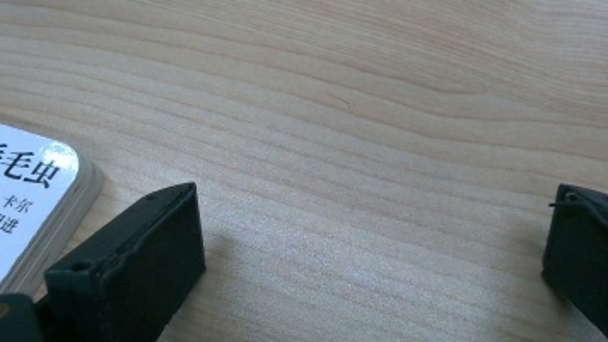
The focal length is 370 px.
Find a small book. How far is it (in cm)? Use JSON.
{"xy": [40, 182], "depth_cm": 9.6}
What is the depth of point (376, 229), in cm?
10.1
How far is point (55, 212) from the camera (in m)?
0.094
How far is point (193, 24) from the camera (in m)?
0.138
